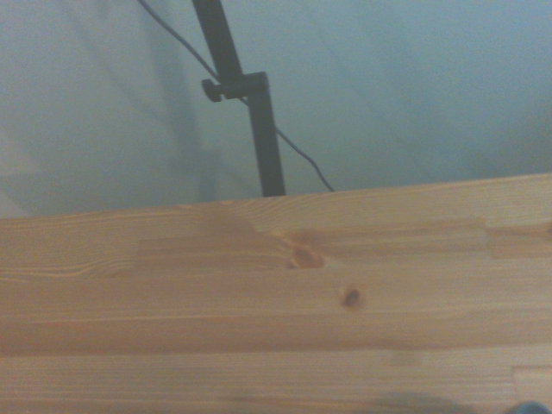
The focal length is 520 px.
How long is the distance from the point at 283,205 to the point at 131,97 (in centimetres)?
43.2

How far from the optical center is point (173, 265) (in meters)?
0.535

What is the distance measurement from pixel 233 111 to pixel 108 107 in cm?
20.9

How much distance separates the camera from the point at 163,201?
111.4 centimetres

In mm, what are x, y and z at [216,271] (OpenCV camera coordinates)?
(-57, 58, 521)

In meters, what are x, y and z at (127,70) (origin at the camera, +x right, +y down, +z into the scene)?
(-0.224, -0.219, 0.804)

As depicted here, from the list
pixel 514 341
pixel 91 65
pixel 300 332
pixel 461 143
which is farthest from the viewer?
pixel 461 143

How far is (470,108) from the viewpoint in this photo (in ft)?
2.730

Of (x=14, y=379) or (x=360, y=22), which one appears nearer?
(x=14, y=379)

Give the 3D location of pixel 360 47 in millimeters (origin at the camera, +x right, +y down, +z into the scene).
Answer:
(124, -234, 742)

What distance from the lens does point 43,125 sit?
0.925 metres

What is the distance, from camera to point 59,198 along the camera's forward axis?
1.131 metres

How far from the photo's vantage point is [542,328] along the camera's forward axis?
427mm

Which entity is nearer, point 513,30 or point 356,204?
point 356,204

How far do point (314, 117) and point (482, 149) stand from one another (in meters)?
0.303

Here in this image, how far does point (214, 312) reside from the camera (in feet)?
1.632

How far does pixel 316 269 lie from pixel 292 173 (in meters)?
0.518

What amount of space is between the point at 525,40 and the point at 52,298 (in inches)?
26.97

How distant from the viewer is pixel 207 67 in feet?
2.020

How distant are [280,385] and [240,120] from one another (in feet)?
1.759

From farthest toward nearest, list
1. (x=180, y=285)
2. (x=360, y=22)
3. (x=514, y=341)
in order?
(x=360, y=22) → (x=180, y=285) → (x=514, y=341)

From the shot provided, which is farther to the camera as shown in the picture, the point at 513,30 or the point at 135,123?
the point at 135,123

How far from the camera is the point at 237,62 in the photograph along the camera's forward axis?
22.95 inches
